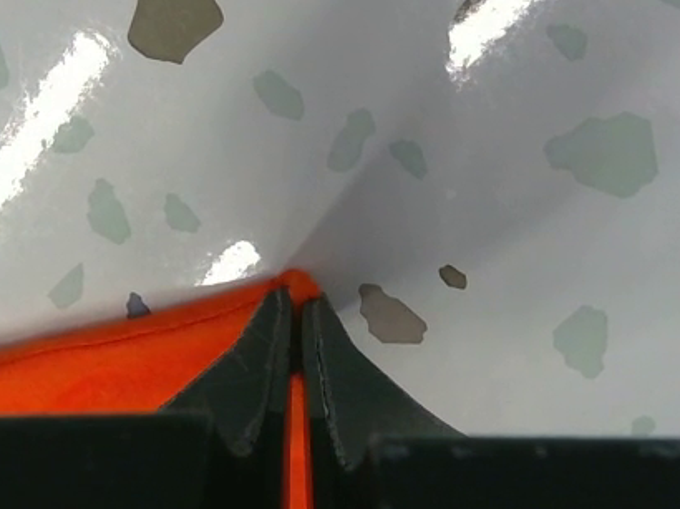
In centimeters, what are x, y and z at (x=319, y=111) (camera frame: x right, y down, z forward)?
(-0.4, -2.8, 12.6)

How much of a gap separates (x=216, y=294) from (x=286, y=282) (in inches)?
0.67

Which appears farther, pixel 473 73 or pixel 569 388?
pixel 569 388

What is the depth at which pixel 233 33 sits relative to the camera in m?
0.119

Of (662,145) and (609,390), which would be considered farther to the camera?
(609,390)

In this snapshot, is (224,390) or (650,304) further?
(650,304)

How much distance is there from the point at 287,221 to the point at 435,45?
0.047 meters

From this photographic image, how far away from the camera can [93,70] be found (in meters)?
0.123

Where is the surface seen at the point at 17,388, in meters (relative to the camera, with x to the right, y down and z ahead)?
(-0.081, 0.034, 0.161)

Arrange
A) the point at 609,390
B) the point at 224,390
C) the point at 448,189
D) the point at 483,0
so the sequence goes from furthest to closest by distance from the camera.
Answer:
the point at 609,390
the point at 448,189
the point at 483,0
the point at 224,390

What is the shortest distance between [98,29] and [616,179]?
0.105 metres

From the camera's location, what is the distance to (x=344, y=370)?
98 millimetres

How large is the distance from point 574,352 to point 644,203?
4.0 cm

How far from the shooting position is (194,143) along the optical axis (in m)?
0.131

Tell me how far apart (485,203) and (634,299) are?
4.3cm

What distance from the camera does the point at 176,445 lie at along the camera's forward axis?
3.4 centimetres

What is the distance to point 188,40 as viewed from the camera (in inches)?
4.70

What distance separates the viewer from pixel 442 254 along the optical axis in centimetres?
14.3

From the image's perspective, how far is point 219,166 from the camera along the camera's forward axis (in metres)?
0.133

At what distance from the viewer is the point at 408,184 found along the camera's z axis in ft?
0.441

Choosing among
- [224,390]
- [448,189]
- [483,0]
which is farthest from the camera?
[448,189]

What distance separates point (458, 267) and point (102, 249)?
0.262ft

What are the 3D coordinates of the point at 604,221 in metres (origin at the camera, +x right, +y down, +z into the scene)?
(0.055, -0.007, 0.138)
